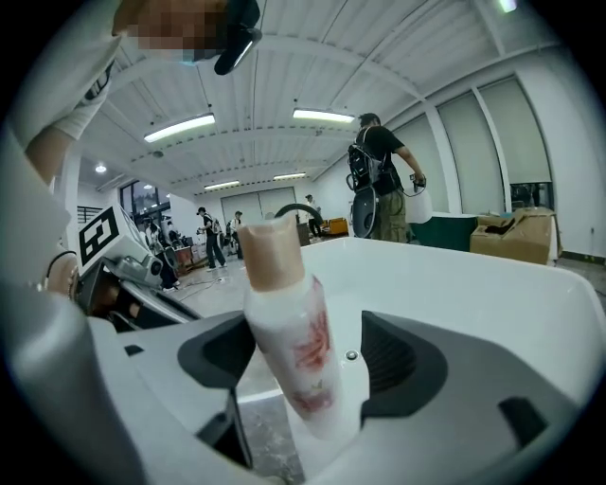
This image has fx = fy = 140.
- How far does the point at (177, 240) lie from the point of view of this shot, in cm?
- approx. 459.4 cm
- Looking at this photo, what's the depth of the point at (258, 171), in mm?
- approx. 4539 mm
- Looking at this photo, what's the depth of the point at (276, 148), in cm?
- approx. 358.2 cm
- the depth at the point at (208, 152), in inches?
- approx. 113.1 in
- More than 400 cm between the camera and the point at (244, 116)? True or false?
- false
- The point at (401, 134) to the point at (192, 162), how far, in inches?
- approx. 209.7 in
